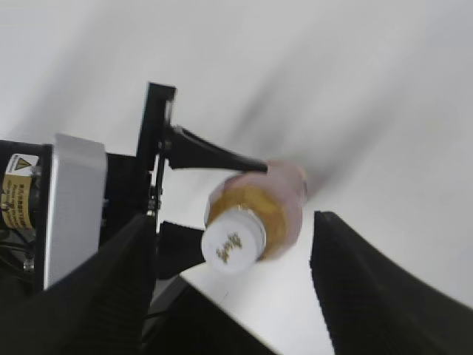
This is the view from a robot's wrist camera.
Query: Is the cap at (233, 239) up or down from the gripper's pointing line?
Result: It's down in the gripper's frame.
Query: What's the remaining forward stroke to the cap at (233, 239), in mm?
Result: The cap at (233, 239) is 53 mm ahead.
